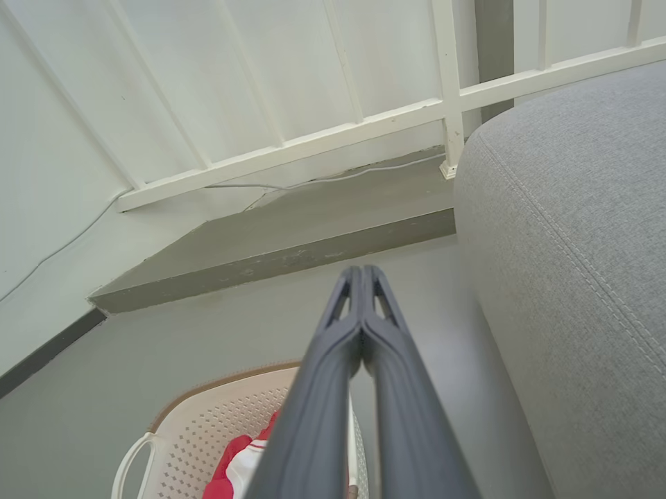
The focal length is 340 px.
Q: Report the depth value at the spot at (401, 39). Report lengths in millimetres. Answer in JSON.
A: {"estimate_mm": 877}
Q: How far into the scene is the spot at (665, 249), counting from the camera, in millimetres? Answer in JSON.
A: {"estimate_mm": 200}
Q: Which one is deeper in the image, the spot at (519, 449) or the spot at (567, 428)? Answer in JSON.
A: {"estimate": "spot at (519, 449)"}
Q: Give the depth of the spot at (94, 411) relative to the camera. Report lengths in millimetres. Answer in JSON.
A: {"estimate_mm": 718}
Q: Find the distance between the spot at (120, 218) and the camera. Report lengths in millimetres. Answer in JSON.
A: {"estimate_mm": 918}
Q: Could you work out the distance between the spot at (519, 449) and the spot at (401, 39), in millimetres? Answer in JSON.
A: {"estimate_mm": 936}
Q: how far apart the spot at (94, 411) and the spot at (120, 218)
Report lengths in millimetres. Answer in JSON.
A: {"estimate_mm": 472}
